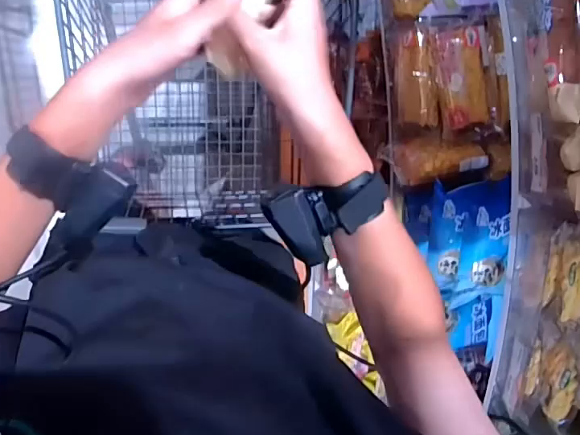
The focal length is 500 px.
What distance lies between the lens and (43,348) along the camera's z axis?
0.324 meters

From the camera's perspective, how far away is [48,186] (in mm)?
324

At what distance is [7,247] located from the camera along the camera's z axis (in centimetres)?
31.6

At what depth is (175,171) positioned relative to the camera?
143.9 centimetres

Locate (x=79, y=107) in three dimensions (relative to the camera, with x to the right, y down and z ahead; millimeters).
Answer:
(-145, -76, 314)

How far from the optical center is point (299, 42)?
1.157ft

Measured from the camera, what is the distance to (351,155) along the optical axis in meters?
0.367

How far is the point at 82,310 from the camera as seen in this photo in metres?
0.361

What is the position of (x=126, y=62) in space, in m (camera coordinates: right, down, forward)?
(-0.110, -0.106, 0.313)

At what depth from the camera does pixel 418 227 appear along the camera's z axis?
71.0 centimetres

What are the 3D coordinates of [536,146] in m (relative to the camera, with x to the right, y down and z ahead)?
(0.276, -0.061, 0.493)

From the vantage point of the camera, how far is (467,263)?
654 millimetres
